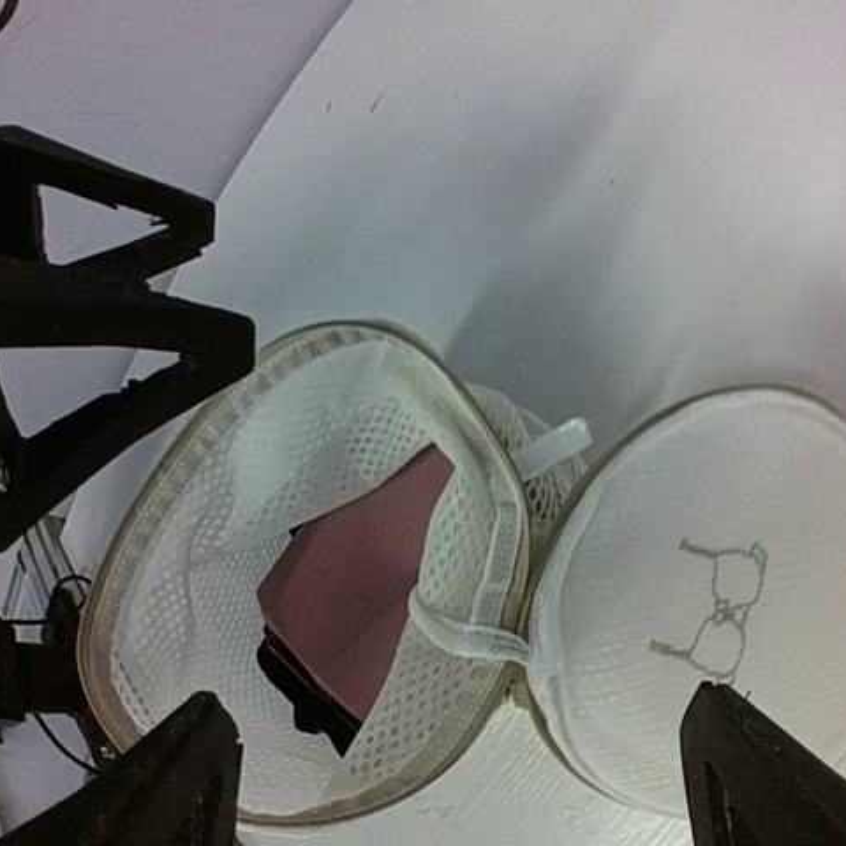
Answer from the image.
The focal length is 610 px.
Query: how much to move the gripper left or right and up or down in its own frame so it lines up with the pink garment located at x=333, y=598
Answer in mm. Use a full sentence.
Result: It's 52 millimetres left and 81 millimetres down in the gripper's frame.
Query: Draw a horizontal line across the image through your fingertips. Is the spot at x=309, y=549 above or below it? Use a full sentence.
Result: The spot at x=309, y=549 appears above the fingertips in the image.
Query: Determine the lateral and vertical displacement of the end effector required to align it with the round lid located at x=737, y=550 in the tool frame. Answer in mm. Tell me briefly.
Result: Shift 100 millimetres right and 42 millimetres down.
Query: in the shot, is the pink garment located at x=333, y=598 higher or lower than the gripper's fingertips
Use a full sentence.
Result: The pink garment located at x=333, y=598 is higher in the shot.
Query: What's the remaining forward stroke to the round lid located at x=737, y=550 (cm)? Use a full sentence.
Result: Ignoring sideways offset, the round lid located at x=737, y=550 is ahead of the fingertips along the approach axis by 9.8 centimetres.
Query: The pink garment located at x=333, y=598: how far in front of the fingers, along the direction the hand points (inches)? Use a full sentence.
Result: To be level with the pink garment located at x=333, y=598, the gripper must still advance 4.7 inches.
